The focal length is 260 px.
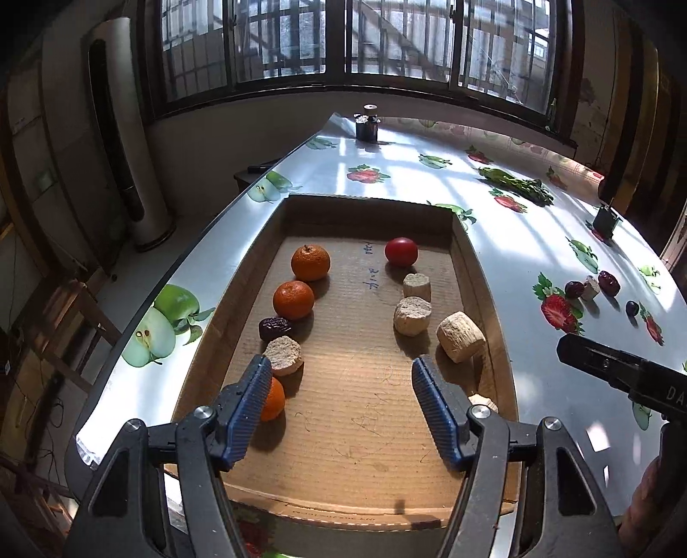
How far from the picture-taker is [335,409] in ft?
0.541

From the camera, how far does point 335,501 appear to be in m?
0.122

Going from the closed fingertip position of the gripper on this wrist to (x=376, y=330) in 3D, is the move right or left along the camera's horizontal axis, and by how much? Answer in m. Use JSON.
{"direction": "right", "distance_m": 0.028}

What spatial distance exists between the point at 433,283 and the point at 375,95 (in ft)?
3.971

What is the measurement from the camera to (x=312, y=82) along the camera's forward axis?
3.628 ft

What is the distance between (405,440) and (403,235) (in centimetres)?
22.3

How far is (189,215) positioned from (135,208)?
0.485 m

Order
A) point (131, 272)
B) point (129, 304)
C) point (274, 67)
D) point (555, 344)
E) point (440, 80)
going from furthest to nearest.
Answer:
1. point (131, 272)
2. point (129, 304)
3. point (274, 67)
4. point (440, 80)
5. point (555, 344)

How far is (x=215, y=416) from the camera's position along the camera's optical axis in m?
0.070

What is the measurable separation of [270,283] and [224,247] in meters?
0.076

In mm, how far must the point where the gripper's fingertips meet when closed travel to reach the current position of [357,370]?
61

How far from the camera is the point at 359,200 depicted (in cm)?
29.1

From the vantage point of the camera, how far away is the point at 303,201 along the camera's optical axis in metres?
0.298

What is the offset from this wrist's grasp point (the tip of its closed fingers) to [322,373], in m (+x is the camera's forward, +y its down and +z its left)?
(0.053, 0.026, 0.014)

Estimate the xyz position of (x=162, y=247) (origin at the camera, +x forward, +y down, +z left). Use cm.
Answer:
(151.4, -29.4, 125.1)

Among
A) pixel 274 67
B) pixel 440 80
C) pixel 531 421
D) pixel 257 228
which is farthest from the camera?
pixel 274 67

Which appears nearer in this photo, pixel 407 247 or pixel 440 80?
pixel 407 247

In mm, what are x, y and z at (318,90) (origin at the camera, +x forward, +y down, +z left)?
(1045, -992, 118)

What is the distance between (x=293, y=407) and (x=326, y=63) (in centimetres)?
155.2

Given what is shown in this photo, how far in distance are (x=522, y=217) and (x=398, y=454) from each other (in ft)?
1.355

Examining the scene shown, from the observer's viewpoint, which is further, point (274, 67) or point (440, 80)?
point (274, 67)

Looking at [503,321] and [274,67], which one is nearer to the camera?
[503,321]

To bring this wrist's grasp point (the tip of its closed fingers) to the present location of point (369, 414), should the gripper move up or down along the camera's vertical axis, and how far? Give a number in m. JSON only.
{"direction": "down", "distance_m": 0.049}

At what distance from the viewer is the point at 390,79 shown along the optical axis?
3.400 feet

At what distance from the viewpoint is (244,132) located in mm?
1239

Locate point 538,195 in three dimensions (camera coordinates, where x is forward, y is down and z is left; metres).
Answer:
(0.406, -0.191, -0.403)

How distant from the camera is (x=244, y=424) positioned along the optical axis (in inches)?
2.99
